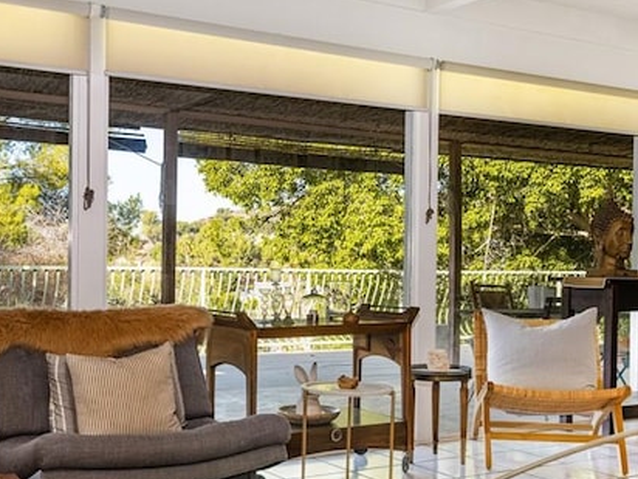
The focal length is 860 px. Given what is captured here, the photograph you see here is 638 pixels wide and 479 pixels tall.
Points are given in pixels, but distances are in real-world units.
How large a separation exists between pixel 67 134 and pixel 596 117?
362 cm

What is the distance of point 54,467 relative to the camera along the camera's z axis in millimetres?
2890

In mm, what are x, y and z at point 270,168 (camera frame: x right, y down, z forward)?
(-274, -399, 4859)

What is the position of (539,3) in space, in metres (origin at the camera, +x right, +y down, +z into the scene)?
(1.42, -1.52, 5.63)

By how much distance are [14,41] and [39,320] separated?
1332 millimetres

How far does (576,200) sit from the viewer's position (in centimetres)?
608

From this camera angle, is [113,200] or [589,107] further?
[589,107]

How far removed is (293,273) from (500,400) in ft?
4.39

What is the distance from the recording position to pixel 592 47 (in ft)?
19.4

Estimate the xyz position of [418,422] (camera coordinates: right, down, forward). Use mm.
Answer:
(604, 1105, 5176)

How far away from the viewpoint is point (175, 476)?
3068mm

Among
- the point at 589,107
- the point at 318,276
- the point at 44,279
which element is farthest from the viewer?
the point at 589,107

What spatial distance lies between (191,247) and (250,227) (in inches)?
14.7

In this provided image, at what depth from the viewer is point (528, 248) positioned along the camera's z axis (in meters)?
5.80

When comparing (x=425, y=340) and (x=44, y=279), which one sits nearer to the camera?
(x=44, y=279)

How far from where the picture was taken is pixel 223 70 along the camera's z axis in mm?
4542

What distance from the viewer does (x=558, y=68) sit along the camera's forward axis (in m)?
5.76

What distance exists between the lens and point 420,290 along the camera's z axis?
5236 millimetres

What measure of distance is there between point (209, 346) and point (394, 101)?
6.01 feet

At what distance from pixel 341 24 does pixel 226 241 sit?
54.5 inches

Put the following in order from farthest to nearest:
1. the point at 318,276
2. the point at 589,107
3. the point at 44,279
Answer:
1. the point at 589,107
2. the point at 318,276
3. the point at 44,279

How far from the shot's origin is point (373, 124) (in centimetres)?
520
